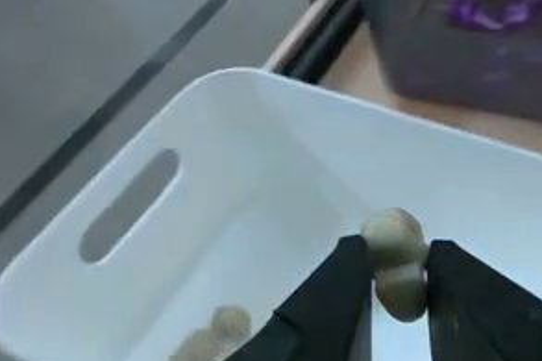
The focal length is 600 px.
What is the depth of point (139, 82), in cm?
177.5
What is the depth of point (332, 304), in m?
0.078
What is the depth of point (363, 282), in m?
0.086
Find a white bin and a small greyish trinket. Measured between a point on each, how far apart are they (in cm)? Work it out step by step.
White bin: pixel (213, 200), depth ≈ 27.5 cm
Small greyish trinket: pixel (394, 252), depth ≈ 10.2 cm
Difference in the image plane ≈ 6.9 cm
Depth difference = 27.5 - 10.2 = 17.3 cm
Straight-line distance = √(difference in the image plane² + depth difference²) = √(6.9² + 17.3²) = 18.6 cm
